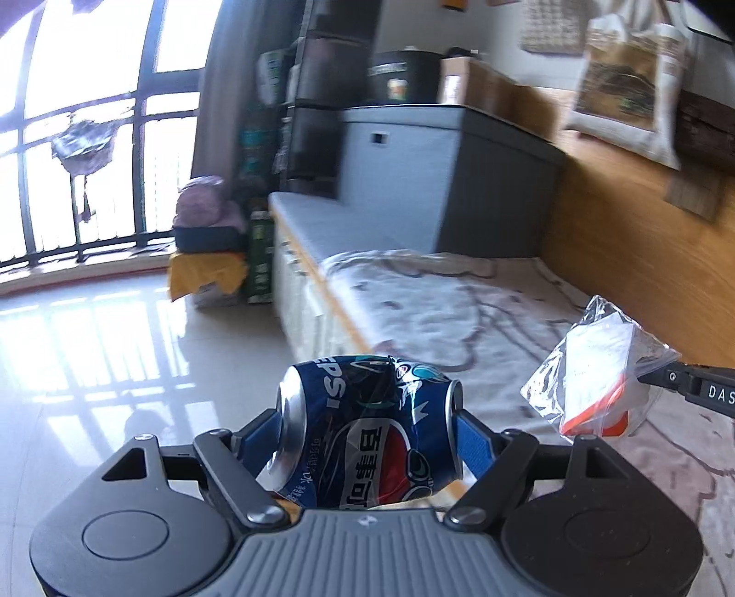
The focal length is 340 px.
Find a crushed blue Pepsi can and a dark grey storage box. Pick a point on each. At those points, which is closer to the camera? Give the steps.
Crushed blue Pepsi can: at (366, 432), depth ≈ 13.0 cm
Dark grey storage box: at (453, 179), depth ≈ 63.6 cm
Compare the depths: 13.0 < 63.6
Answer: crushed blue Pepsi can
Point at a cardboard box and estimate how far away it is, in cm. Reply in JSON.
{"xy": [471, 83], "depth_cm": 73.4}
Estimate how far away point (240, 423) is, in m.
0.977
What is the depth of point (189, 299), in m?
1.496
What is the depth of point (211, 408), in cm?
100.5
